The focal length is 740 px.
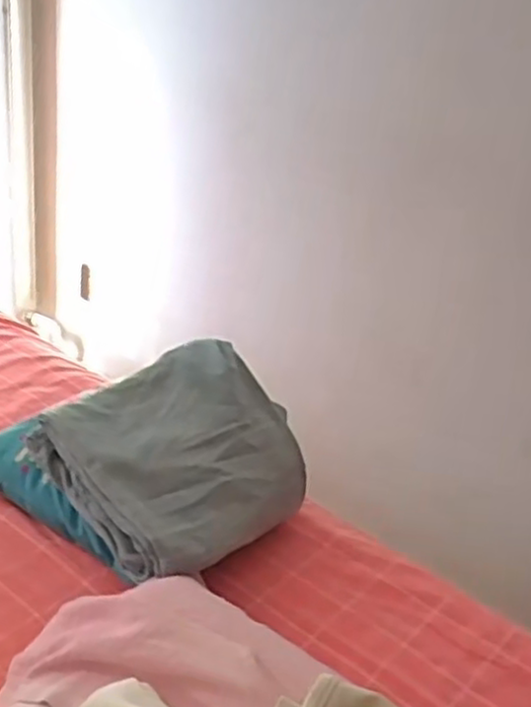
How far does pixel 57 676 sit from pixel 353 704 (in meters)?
0.28

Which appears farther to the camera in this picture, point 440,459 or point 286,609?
point 440,459

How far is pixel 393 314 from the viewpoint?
4.677 feet

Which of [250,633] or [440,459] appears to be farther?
[440,459]

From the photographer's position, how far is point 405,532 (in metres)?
1.47

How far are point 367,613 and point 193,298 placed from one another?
1.08m

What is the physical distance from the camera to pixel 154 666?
61.2 cm

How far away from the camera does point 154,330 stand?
1974 millimetres

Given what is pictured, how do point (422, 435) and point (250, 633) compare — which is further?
point (422, 435)

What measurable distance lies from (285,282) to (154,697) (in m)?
1.08

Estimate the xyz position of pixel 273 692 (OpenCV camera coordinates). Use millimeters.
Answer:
(8, 283, 586)

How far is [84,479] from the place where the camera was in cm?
82.0

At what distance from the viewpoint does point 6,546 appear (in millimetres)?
871

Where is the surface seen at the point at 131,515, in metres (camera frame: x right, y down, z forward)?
(-0.146, 0.177, 0.776)

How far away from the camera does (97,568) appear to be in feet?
2.82

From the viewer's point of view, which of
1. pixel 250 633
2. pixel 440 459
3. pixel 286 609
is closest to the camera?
pixel 250 633

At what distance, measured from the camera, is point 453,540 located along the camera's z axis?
1.38 meters

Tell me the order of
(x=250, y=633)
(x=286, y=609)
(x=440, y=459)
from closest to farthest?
(x=250, y=633)
(x=286, y=609)
(x=440, y=459)

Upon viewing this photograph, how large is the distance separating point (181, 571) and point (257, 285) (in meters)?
0.97

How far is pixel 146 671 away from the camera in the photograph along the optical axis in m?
0.61

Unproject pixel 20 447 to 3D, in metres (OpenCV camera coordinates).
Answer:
(-0.327, 0.125, 0.942)

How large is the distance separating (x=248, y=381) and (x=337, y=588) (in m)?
0.29

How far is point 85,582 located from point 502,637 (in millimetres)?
500
